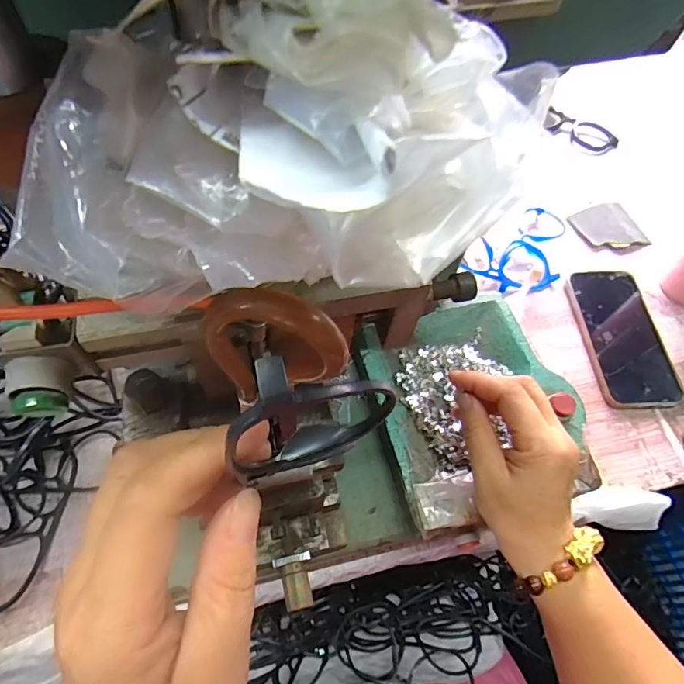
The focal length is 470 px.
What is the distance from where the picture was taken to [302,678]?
18.42 inches

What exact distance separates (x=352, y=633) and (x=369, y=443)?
24.2cm

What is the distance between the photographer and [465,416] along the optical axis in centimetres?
33.5

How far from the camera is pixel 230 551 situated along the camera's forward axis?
0.152 metres

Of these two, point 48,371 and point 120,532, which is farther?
point 48,371

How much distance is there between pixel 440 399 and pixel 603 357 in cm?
21.5

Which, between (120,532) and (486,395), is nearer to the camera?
(120,532)

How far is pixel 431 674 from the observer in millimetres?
467

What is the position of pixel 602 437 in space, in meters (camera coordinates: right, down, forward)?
(0.249, 0.092, 0.459)

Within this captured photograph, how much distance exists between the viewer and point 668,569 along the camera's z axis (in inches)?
35.39

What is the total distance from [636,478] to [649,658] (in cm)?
18.1

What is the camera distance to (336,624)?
19.19 inches

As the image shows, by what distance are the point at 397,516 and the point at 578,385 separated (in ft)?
0.820

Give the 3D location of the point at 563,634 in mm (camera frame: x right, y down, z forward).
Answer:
(142, 188, 304)

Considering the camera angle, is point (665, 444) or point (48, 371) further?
point (665, 444)

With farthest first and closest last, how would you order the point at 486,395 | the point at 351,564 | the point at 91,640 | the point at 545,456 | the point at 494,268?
the point at 494,268, the point at 351,564, the point at 486,395, the point at 545,456, the point at 91,640

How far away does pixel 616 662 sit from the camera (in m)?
0.285

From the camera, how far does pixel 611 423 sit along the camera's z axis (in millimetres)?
468

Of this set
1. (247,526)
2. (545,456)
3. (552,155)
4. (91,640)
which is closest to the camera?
(91,640)

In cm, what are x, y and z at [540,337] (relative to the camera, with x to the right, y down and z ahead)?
(21.6, -0.4, 52.0)

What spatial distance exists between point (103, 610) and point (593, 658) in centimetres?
29.9

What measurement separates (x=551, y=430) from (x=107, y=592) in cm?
26.9

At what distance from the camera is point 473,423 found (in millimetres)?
329
